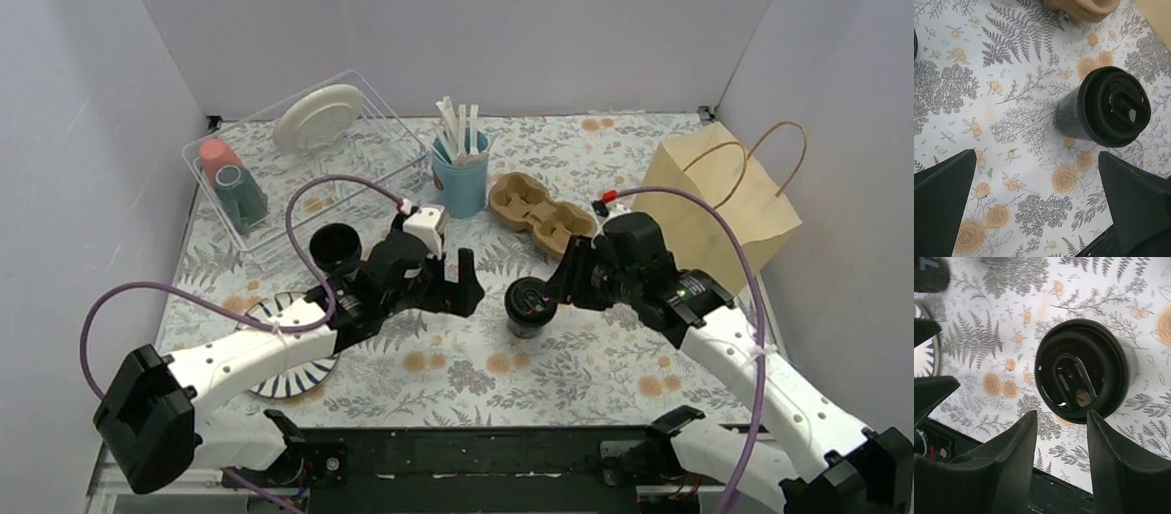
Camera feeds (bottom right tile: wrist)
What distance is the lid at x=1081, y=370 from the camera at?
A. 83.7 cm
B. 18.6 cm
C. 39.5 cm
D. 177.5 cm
B

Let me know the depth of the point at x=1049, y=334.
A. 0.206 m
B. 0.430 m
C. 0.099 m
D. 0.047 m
A

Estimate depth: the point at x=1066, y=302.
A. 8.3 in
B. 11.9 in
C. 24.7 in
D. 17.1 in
B

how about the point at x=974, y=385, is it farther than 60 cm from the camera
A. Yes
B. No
B

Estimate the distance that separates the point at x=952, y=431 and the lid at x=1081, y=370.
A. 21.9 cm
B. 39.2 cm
B

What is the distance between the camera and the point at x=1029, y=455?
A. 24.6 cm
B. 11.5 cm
B

